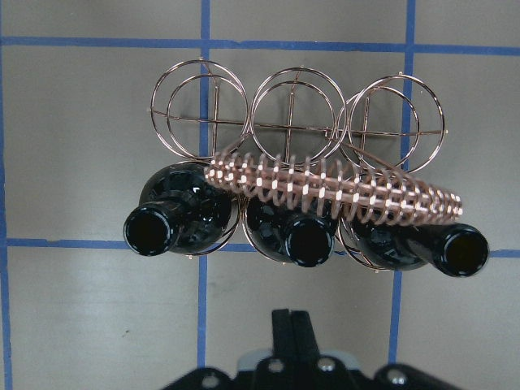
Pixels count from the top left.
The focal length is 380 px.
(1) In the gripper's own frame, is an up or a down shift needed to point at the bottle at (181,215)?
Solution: up
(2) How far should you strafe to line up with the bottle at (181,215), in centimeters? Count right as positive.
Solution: -5.8
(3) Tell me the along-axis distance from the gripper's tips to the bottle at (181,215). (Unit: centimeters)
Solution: 5.9
